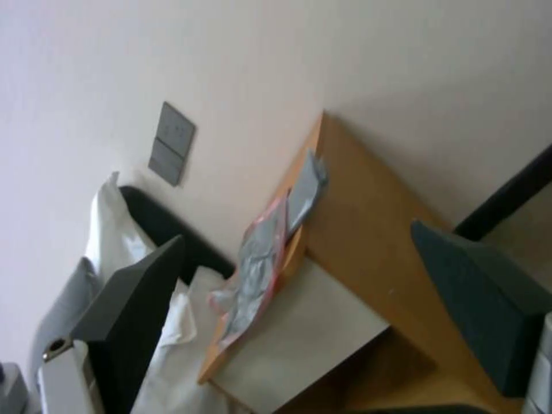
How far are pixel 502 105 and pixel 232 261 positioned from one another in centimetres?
74.1

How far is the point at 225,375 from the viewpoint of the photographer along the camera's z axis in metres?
0.56

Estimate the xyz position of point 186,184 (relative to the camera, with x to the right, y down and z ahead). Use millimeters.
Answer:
(-260, -51, 801)

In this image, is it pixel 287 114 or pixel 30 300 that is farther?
pixel 30 300

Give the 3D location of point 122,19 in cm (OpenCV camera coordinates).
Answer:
(-34.8, -31.9, 62.2)

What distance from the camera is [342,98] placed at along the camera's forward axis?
1.967 ft

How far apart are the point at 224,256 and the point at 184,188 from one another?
0.688 feet

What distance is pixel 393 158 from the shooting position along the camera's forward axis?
636 mm

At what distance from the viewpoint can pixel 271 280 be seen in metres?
0.36

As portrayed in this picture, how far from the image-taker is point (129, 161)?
80.4cm

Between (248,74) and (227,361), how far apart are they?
1.486 ft

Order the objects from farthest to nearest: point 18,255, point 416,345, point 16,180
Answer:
point 18,255 > point 16,180 > point 416,345

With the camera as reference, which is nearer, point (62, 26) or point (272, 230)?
point (272, 230)

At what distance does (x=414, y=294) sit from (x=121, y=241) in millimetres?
740

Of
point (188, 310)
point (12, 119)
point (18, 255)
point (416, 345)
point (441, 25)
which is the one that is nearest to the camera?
point (416, 345)

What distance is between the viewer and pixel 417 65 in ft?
1.77

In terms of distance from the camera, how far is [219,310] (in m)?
0.54

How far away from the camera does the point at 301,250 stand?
1.156 feet

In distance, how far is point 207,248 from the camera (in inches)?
34.69

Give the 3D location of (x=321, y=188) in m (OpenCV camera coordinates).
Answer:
(0.056, -0.018, 0.352)

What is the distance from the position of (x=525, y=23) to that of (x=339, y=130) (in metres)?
0.34

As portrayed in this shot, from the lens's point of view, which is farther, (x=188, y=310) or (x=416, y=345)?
(x=188, y=310)

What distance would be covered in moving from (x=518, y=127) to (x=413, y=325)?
15.92 inches
